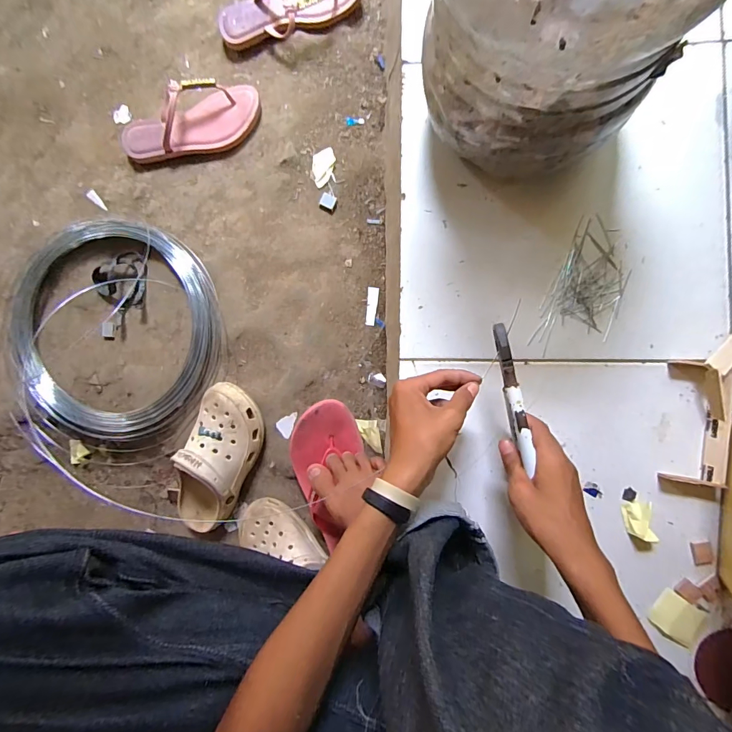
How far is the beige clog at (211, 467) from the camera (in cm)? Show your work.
Edge pixels: (248, 394), (183, 524)
Physical size ≈ 21.6 cm
Size in the image = sqrt((248 - 183)^2 + (524 - 394)^2) = 145 px
Focal length ≈ 410 px
Distance = focal length * physical size / size in the image = 410 * 21.6 / 145 = 61.1 cm
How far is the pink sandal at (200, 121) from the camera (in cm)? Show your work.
Edge pixels: (121, 132), (261, 110)
Physical size ≈ 21.9 cm
Size in the image = sqrt((261 - 121)^2 + (132 - 110)^2) = 142 px
Distance = focal length * physical size / size in the image = 410 * 21.9 / 142 = 63.2 cm
